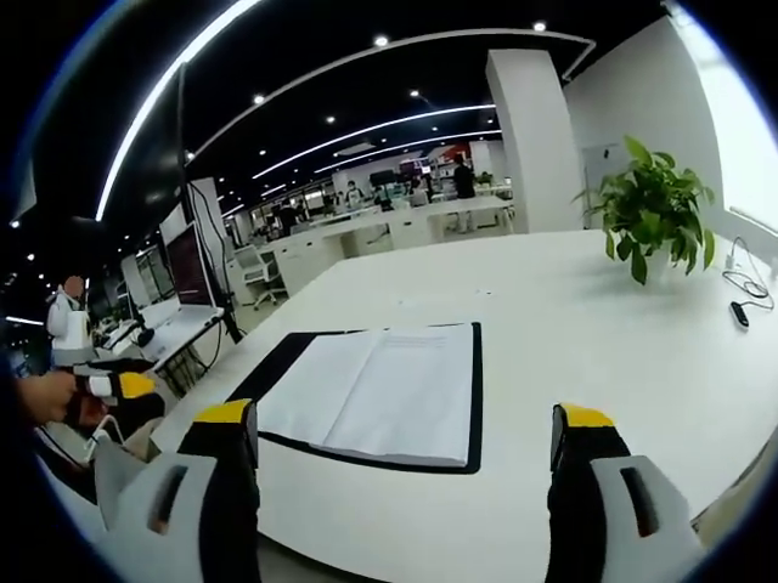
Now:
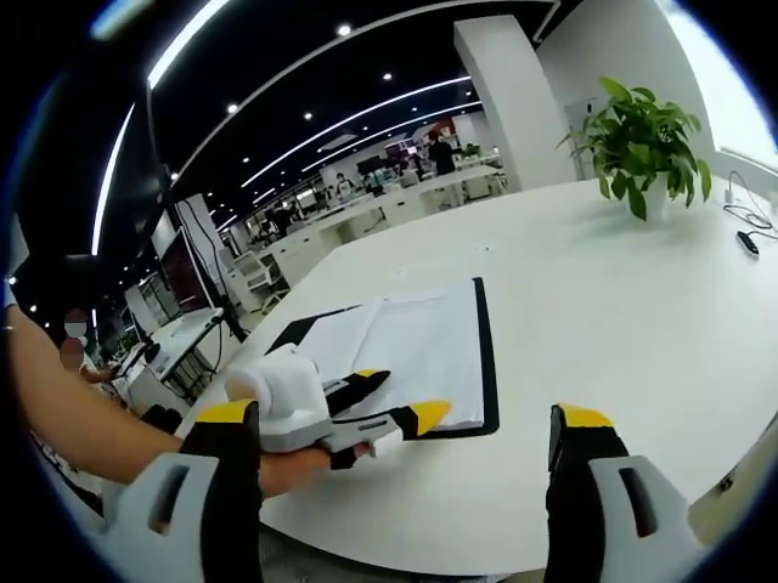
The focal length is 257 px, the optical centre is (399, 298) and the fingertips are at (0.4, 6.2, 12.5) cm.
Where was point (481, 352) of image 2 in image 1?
[472, 399]
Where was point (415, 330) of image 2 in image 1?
[412, 368]
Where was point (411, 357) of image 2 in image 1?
[406, 395]
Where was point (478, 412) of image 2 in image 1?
[463, 453]
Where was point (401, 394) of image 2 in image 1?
[393, 428]
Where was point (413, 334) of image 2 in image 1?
[410, 372]
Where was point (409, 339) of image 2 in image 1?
[405, 376]
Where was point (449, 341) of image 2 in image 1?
[443, 384]
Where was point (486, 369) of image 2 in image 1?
[475, 415]
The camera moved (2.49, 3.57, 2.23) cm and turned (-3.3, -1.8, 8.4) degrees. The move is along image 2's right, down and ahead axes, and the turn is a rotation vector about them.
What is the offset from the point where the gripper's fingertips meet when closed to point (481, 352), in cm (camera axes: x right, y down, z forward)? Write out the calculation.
Match in image 1: (472, 399)
Lens distortion: too large to triangulate
Estimated depth ~ 30.8 cm
Right of the camera ~ 10.4 cm
Down from the camera ~ 6.9 cm
Offset = (right, down, depth) - fingertips = (10.4, 6.9, 30.8) - (0.4, 6.2, 12.5) = (10.0, 0.7, 18.3) cm
If I closed now, would that point be between the fingertips? no
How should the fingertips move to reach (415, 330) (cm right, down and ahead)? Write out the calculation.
Match in image 1: (412, 368)
Lens distortion: too large to triangulate
Estimated depth ~ 39.0 cm
Right of the camera = (x - centre x) * depth / focal length = (415 - 399) * 39.0 / 257 = 2.4 cm
Down from the camera = (y - centre y) * depth / focal length = (330 - 298) * 39.0 / 257 = 4.9 cm
Offset = (right, down, depth) - fingertips = (2.4, 4.9, 39.0) - (0.4, 6.2, 12.5) = (2.0, -1.3, 26.5) cm
If I closed now, would that point be between the fingertips? no
